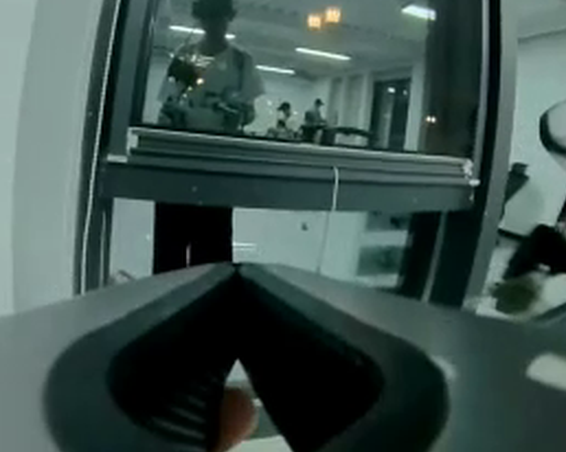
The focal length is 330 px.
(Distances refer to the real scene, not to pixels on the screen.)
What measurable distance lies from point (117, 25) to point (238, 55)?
21.0 cm

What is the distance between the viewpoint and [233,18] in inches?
18.86

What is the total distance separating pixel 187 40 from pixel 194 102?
0.351 ft

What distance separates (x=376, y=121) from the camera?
2.077ft

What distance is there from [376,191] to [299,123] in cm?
19.9

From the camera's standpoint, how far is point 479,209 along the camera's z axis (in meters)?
0.743

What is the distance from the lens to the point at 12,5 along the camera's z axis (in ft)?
0.538

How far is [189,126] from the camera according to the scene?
0.517m

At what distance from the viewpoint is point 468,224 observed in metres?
0.777

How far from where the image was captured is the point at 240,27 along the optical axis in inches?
19.23

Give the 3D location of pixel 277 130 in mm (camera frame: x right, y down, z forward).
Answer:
(-8, -166, 571)

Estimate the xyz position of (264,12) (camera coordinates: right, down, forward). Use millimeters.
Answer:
(-25, -367, 491)

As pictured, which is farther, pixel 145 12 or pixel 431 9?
pixel 431 9

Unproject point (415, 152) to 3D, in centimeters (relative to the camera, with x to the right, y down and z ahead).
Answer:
(27.8, -13.9, 66.6)

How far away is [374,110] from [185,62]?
1.240 feet

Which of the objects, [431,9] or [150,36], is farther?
[431,9]

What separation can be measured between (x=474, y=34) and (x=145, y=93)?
723mm

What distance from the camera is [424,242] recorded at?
885mm

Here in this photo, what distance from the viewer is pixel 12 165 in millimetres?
212

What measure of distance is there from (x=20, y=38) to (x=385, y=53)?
62.5cm
